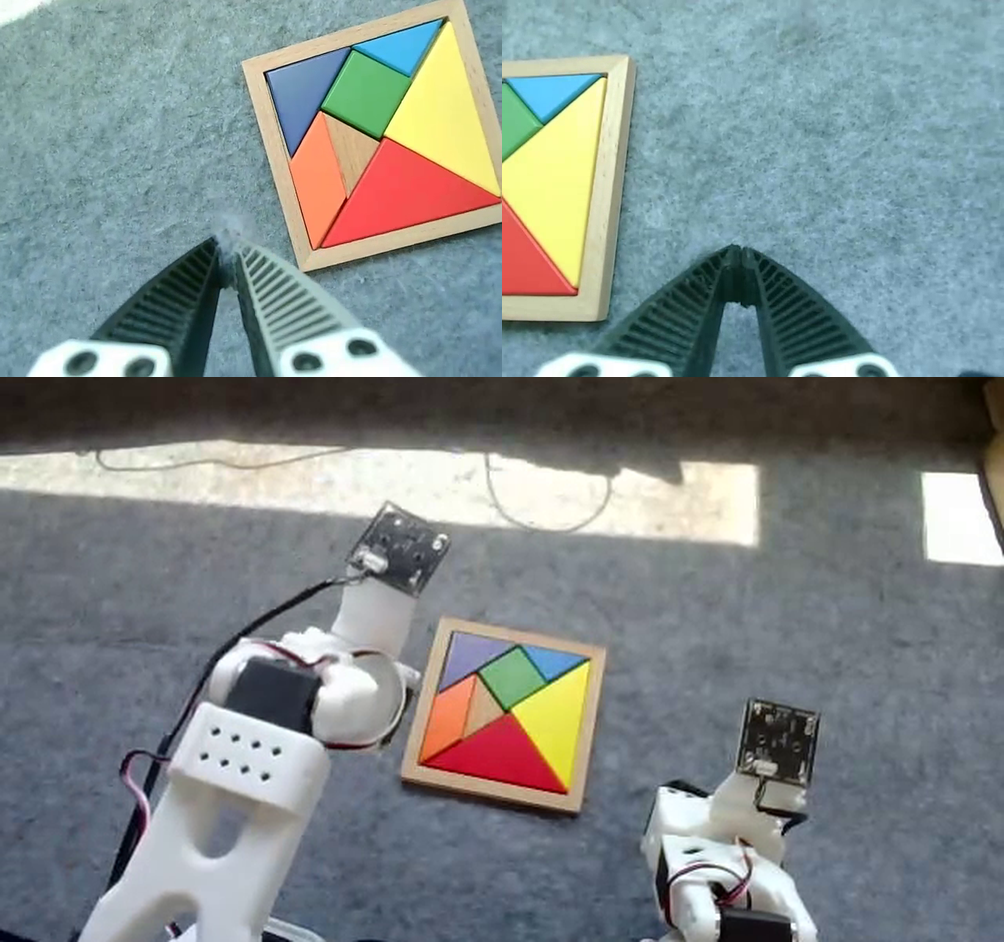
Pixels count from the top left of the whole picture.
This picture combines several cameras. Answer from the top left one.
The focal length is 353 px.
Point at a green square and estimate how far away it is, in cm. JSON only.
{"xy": [365, 89], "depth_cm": 18.6}
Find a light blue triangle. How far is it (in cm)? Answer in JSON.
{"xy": [404, 43], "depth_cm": 18.5}
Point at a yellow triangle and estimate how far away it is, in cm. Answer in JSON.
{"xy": [443, 118], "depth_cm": 18.3}
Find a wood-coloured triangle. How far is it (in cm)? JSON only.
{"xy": [352, 150], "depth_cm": 18.7}
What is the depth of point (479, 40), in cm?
18.9
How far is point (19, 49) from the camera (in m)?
0.217
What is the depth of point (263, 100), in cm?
19.3
